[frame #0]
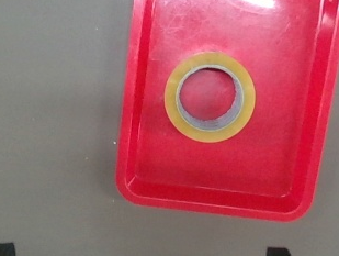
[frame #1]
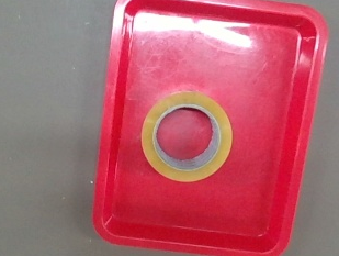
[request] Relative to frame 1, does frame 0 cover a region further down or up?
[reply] down
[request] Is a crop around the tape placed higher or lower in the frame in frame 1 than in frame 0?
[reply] lower
